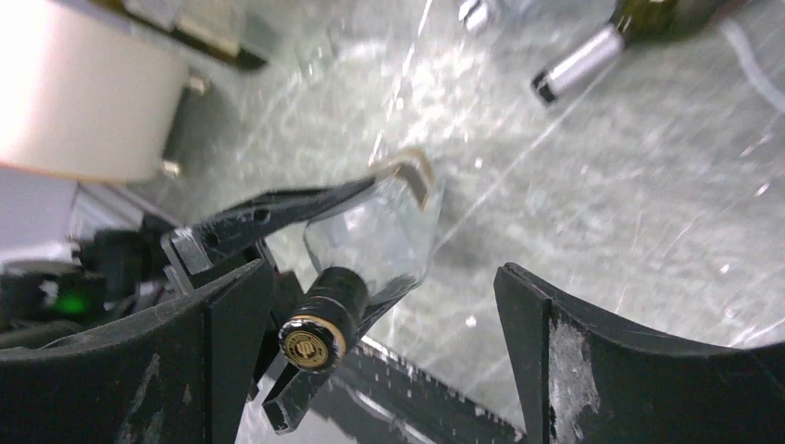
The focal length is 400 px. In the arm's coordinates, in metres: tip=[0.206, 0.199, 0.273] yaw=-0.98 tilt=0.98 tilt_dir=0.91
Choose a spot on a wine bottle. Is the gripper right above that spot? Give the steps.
Wine bottle: pixel (647, 20)
Going straight down, the gripper lands at: (509, 249)
Error right in the picture ≈ 0.113 m
Error up in the picture ≈ 0.174 m
Picture right, in the arm's axes = (cos(yaw), sin(yaw)) = (cos(-0.98), sin(-0.98)) = (0.557, -0.830)
Picture up, in the arm's axes = (-sin(yaw), cos(yaw)) = (0.830, 0.557)
Move = error right × picture right + error up × picture up = 0.113 × (0.557, -0.830) + 0.174 × (0.830, 0.557) = (0.207, 0.003) m
Goal = tip + move = (0.206, 0.199) + (0.207, 0.003) = (0.413, 0.202) m
Distance to move = √(0.207² + 0.003²) = 0.207 m
Lined up (within 0.02 m)? 0.207 ≥ 0.02, so no
